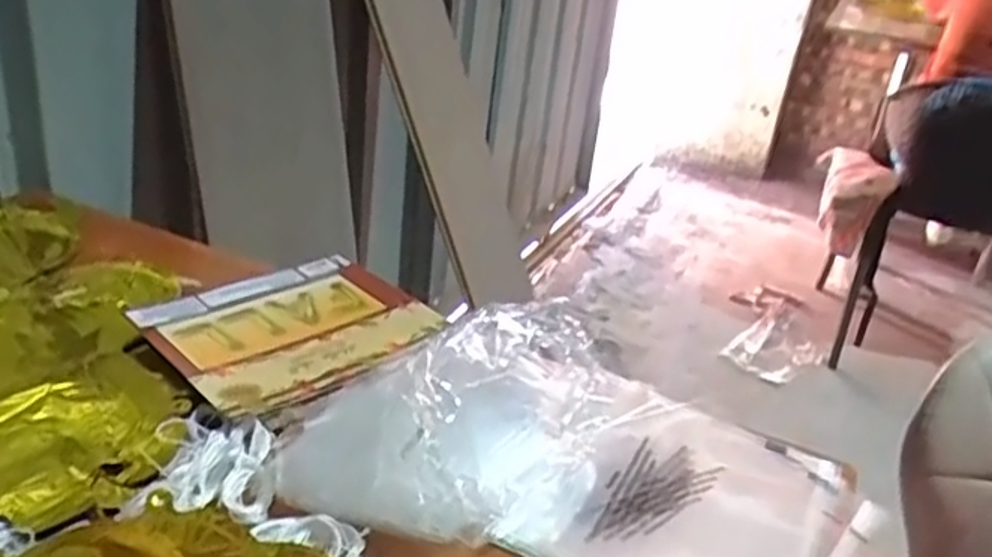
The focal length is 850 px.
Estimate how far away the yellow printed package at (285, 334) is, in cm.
67.9
